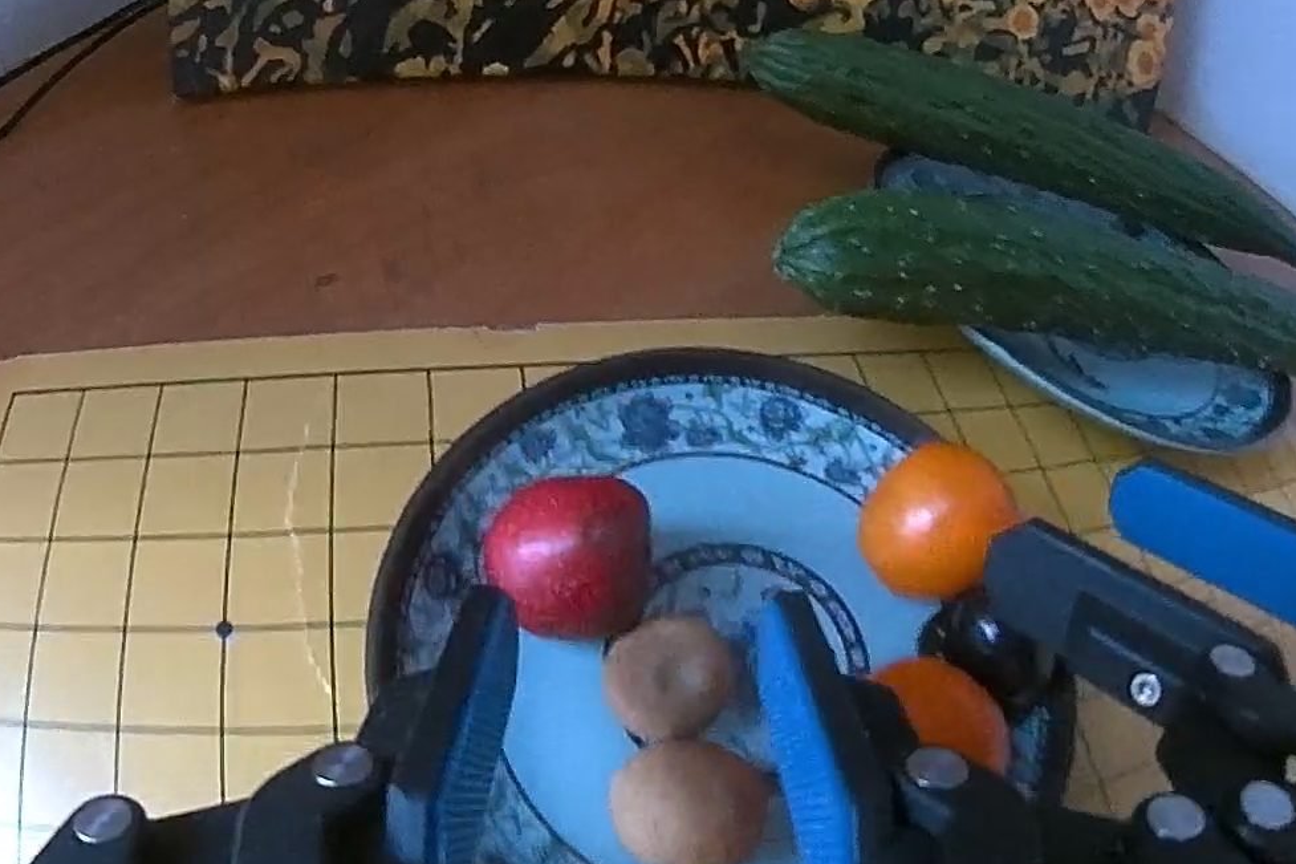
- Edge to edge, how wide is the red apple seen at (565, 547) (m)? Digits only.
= 0.031
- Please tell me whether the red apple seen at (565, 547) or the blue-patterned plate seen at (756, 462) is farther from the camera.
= blue-patterned plate
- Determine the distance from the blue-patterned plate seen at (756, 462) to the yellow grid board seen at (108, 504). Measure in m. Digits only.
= 0.155
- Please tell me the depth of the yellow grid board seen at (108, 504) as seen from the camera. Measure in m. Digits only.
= 0.160
